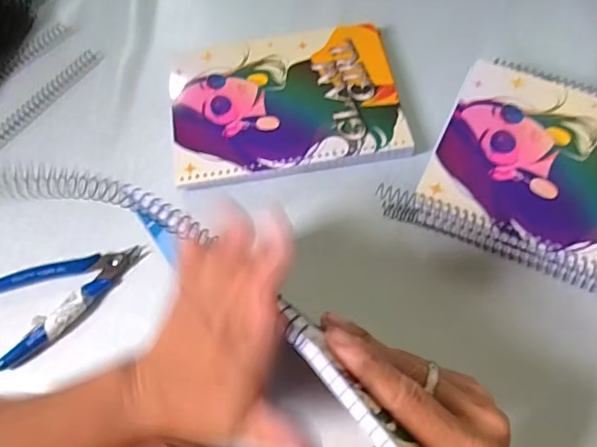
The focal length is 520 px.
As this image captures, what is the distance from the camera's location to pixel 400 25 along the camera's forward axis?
1.658ft

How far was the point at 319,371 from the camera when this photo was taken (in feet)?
0.735

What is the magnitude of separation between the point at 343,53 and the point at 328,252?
0.190 metres

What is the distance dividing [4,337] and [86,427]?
161mm

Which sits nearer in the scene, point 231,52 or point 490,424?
point 490,424

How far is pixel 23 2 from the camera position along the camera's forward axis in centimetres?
51.2

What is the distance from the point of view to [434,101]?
0.460 m

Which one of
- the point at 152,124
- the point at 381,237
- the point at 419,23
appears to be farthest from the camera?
the point at 419,23

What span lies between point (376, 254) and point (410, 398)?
0.624ft

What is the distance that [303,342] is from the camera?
22.8 centimetres

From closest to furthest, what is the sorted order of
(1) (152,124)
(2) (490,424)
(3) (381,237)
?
(2) (490,424) → (3) (381,237) → (1) (152,124)

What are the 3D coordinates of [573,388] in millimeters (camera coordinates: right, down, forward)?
(181, 108, 348)

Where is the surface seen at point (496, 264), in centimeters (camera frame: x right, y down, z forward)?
(14.4, 3.0, 38.1)

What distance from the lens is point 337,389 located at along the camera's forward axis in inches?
8.69

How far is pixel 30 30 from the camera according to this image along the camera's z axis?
0.514m

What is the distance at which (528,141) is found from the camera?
0.397 m

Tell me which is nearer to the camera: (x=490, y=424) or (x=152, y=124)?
(x=490, y=424)

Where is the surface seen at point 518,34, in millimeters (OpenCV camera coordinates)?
(213, -184, 495)

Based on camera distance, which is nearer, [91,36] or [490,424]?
[490,424]

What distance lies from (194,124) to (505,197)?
257mm

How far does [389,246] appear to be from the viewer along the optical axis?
40.6cm

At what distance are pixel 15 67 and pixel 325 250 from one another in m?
0.362

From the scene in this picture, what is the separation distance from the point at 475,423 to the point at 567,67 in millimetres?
382
